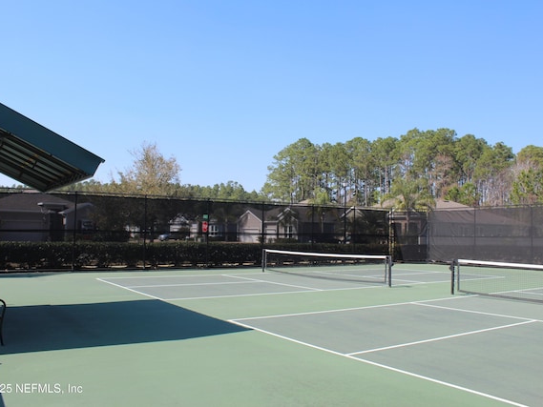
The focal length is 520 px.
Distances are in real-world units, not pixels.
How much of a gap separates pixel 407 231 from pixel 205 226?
1187 cm

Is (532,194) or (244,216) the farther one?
(532,194)

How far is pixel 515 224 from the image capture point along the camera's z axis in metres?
23.5

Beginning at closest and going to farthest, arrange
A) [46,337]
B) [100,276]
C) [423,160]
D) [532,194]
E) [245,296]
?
1. [46,337]
2. [245,296]
3. [100,276]
4. [532,194]
5. [423,160]

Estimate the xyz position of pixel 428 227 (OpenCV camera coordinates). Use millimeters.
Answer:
(8362, 1268, 27218)

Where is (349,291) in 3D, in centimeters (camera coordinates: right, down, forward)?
(207, 232, 1360)

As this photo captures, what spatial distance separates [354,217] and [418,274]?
23.8ft

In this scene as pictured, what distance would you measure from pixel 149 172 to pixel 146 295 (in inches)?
1222

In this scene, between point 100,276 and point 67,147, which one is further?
point 100,276

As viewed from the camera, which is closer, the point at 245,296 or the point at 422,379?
the point at 422,379

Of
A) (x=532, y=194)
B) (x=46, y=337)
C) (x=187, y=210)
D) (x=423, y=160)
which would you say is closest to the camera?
(x=46, y=337)

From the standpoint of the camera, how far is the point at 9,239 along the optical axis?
18.1 meters

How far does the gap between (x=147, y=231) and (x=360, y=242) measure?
1124cm

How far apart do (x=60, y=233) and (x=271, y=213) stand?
919 centimetres

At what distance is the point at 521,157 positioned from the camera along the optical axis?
7072 centimetres

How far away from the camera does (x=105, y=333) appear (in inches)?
307

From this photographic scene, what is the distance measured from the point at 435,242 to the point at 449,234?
872mm

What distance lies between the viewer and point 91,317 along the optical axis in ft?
29.9

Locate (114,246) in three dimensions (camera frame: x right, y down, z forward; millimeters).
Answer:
(-6048, 1661, 20071)

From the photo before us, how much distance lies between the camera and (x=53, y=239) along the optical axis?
1895 cm

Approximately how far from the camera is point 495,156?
7804 cm

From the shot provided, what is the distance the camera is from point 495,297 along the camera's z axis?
41.8 feet

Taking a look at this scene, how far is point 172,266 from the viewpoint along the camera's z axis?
832 inches
